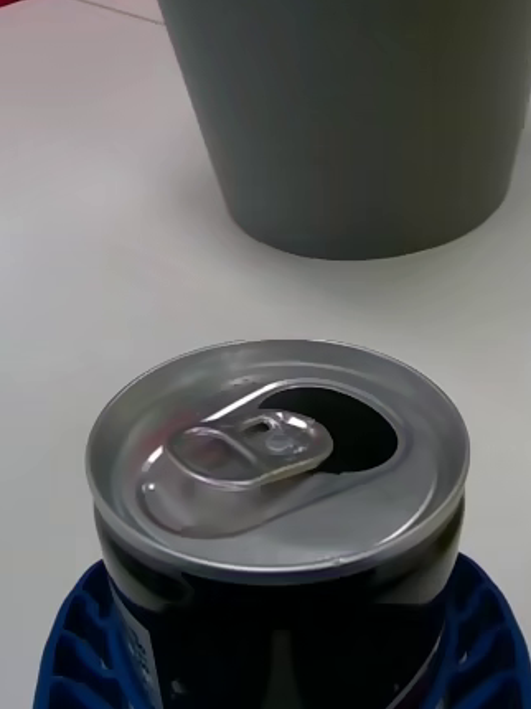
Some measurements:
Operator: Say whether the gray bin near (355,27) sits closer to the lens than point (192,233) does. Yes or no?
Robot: yes
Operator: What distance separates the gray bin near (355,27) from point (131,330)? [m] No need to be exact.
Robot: 0.15 meters
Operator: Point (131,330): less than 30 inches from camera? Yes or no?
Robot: yes
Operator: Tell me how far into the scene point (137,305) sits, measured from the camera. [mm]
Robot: 301 millimeters
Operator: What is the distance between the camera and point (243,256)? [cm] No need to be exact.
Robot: 32 centimeters
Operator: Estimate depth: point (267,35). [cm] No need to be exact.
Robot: 24 centimeters
